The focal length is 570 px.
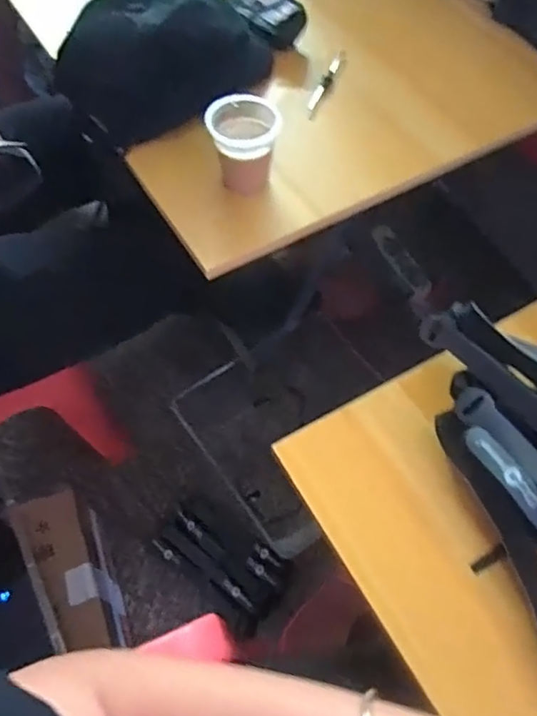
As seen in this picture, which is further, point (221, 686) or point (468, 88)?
point (468, 88)

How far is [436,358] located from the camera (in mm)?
491

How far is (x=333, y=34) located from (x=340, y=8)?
0.043 meters

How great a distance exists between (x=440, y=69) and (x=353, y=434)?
631 mm

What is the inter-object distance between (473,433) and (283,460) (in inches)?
5.77

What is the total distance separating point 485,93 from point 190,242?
0.548m

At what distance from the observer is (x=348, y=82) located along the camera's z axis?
2.605 ft

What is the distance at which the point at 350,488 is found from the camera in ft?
1.456

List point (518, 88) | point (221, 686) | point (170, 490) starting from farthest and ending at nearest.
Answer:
point (170, 490)
point (518, 88)
point (221, 686)

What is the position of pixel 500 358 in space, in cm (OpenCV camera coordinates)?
(17.9, 0.1, 43.4)

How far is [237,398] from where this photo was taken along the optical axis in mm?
1029

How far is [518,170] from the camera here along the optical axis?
1162mm

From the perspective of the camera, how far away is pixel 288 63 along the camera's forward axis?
2.321ft

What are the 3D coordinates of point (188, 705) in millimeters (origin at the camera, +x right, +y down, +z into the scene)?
(-40, 175, 283)

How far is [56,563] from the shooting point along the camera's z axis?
0.763m

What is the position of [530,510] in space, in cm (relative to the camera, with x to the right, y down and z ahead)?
(18.9, 11.0, 40.1)

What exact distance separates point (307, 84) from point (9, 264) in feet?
1.371

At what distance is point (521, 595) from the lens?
395 mm

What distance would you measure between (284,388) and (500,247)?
0.584 metres

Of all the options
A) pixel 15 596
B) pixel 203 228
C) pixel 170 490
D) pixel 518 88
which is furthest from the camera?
pixel 170 490

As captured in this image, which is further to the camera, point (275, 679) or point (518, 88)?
point (518, 88)

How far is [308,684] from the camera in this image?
286 mm

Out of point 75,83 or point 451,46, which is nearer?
point 75,83
